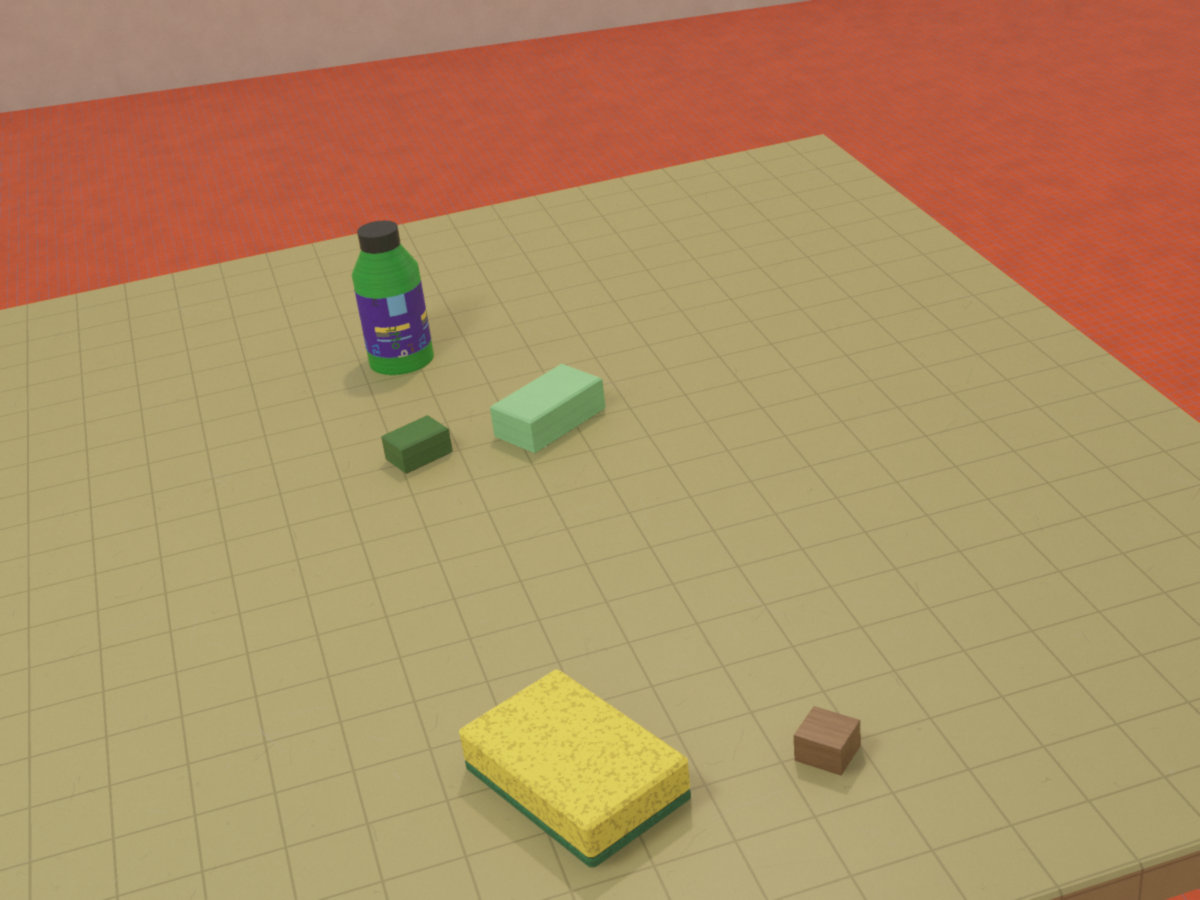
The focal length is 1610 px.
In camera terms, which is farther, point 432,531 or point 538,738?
point 432,531

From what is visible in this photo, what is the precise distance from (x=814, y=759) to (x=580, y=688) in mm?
126

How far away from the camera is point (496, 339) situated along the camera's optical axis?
1.243 m

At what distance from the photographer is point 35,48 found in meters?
3.946

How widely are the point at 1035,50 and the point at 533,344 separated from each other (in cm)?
276.0

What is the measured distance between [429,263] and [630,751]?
0.676 meters

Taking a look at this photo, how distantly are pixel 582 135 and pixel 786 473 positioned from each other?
8.329 feet

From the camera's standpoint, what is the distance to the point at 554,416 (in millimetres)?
1096

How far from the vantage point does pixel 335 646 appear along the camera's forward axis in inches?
36.82

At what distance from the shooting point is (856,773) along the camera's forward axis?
0.805 m

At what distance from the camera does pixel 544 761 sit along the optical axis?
79.5cm

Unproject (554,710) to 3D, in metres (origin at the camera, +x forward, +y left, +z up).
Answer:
(0.827, 0.023, -0.134)

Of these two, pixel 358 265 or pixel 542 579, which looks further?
pixel 358 265

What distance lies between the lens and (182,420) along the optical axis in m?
1.183

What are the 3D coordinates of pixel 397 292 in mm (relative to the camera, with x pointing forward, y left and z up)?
(1176, 148, 115)

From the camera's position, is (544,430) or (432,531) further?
(544,430)

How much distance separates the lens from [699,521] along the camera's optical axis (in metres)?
1.006
